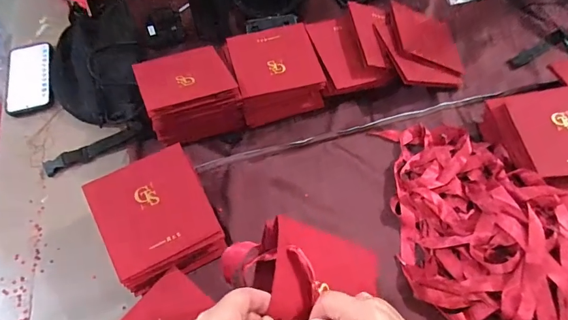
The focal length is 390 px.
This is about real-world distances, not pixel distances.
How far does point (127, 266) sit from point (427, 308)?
0.41 metres

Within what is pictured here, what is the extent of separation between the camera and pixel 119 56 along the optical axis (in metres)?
0.72

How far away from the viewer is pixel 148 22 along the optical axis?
0.75 m

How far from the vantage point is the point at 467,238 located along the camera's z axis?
0.54m

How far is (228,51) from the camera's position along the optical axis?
663 millimetres

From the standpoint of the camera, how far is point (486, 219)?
20.40 inches

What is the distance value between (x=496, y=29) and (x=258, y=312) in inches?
30.21

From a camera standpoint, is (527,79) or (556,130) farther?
(527,79)

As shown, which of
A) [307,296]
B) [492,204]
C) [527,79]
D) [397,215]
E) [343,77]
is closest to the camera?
[307,296]

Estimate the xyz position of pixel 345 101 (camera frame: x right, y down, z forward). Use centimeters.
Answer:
(11.1, -10.5, 69.6)

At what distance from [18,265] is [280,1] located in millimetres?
659

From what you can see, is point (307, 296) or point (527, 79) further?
point (527, 79)

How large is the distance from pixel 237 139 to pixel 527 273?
18.08 inches

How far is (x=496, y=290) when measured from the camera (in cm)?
50.4

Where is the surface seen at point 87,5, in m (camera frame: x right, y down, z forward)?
(-0.357, -0.281, 0.703)

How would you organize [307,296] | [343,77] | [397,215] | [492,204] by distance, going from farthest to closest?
[343,77]
[397,215]
[492,204]
[307,296]

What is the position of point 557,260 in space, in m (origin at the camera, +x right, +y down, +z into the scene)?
(0.346, 0.128, 0.489)

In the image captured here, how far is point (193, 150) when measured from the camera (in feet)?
2.10

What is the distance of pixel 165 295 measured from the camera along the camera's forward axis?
1.618ft

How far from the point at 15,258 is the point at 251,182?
0.36 meters

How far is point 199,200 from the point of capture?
0.54m

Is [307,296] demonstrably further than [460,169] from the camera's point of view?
No

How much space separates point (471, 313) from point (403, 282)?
0.302 feet
